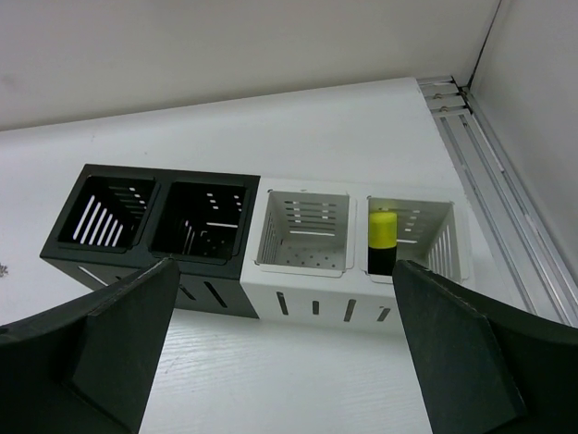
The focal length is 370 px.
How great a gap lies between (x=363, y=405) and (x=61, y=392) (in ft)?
1.132

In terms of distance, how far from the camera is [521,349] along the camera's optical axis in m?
0.068

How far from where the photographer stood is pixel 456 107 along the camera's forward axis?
1.881ft

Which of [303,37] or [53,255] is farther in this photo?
[303,37]

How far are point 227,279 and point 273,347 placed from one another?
13.2cm

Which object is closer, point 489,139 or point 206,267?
point 206,267

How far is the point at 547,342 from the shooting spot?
0.204ft

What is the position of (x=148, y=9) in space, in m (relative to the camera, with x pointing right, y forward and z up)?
(-0.179, 0.456, 0.264)

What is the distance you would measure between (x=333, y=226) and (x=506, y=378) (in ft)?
1.017

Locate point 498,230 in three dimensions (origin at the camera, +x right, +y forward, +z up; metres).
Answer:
(0.266, 0.463, -0.018)

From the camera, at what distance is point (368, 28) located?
516 mm

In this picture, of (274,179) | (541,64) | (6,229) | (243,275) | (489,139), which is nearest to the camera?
(243,275)

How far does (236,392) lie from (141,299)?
0.992 feet

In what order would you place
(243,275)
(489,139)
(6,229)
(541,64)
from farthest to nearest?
(489,139)
(6,229)
(541,64)
(243,275)

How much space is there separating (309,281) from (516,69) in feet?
1.454

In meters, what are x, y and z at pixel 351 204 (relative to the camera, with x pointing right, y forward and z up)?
(0.056, 0.325, 0.011)

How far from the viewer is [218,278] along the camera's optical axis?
303 mm

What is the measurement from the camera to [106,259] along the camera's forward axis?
1.038 ft

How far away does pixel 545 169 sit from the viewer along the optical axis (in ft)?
1.558

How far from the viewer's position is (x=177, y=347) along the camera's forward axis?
0.399m

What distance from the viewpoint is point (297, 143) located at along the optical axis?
1.750 feet

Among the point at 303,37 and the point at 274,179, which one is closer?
the point at 274,179

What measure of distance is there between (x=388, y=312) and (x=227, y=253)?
0.194 metres
